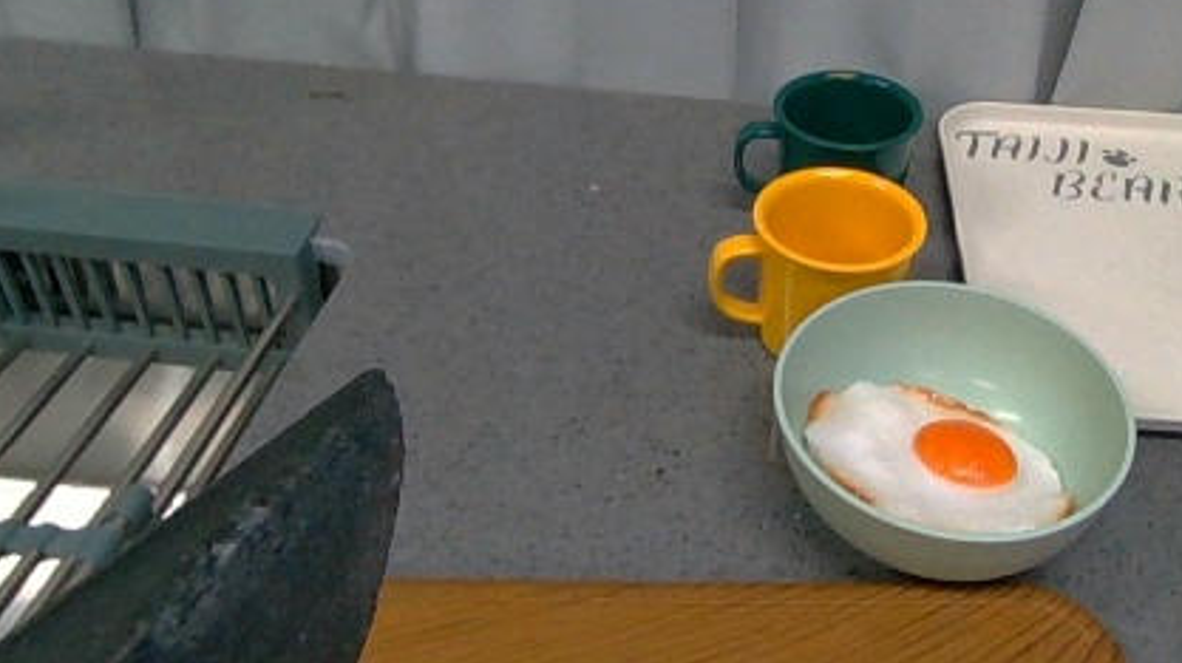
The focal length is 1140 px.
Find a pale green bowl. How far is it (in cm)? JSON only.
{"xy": [967, 344], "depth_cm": 47.3}
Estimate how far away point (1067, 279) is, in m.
0.576
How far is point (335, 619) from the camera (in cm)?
8.6
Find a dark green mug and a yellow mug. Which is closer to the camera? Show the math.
Dark green mug: at (834, 117), depth ≈ 60.3 cm
Yellow mug: at (840, 230), depth ≈ 52.4 cm
Compare the depths: 52.4 < 60.3
Answer: yellow mug
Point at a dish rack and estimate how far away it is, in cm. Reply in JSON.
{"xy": [77, 372], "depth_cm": 58.4}
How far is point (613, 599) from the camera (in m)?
0.389
